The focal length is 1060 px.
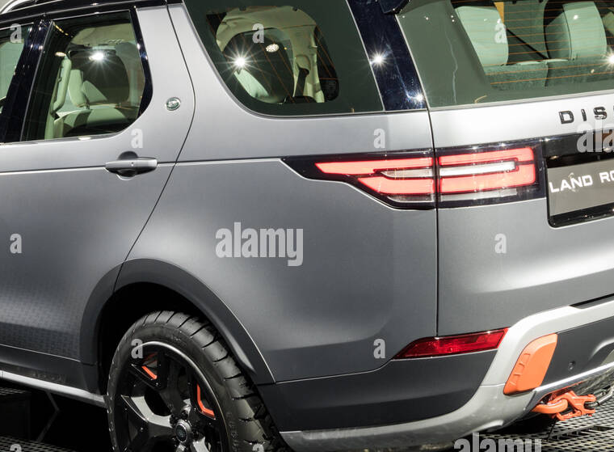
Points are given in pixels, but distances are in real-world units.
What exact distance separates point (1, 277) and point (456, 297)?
1807 millimetres

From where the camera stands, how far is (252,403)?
2922 mm

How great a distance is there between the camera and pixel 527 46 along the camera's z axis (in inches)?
117

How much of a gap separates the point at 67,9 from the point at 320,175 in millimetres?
1372

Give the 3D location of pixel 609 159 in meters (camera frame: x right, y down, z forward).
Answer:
(0.81, -0.18, 2.91)

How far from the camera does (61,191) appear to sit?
3432mm

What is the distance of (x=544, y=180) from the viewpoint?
2715 mm

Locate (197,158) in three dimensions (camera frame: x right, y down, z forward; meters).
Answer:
(-0.31, -0.19, 3.01)

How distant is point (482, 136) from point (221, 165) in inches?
28.8

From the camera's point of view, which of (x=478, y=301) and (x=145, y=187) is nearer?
(x=478, y=301)

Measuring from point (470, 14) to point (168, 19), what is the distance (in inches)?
36.4

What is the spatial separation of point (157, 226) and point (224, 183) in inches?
11.2

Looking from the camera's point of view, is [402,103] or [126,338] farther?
[126,338]

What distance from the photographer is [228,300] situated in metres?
2.89

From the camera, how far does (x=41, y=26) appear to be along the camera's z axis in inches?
148

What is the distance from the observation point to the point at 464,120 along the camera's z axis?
2649 mm

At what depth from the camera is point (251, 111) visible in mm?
2941

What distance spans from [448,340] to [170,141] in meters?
1.02

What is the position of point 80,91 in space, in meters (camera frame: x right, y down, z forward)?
(-0.78, -0.46, 3.63)

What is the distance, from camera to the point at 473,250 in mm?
2633
